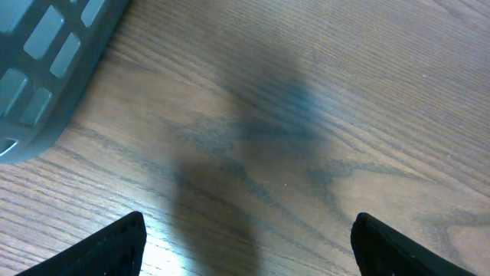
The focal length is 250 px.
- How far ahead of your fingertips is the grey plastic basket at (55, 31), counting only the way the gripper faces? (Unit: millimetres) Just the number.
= 72
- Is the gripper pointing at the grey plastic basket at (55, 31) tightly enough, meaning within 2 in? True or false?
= False.
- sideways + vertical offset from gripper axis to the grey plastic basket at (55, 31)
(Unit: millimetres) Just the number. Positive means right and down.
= [-101, -66]
